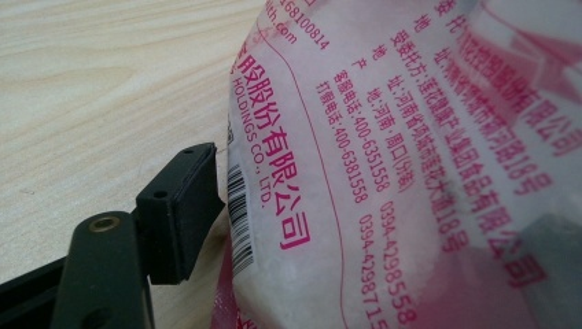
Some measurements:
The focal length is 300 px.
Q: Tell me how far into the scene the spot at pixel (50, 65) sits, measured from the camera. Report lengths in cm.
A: Roughly 13.0 centimetres.
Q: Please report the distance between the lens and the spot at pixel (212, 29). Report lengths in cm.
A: About 16.6 centimetres.
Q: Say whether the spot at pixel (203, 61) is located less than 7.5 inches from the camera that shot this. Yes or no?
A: yes
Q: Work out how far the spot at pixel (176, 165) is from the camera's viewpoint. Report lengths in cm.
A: Depth: 8.8 centimetres.
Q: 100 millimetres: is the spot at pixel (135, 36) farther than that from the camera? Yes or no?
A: yes
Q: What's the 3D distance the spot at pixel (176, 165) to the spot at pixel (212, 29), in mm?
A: 110 millimetres
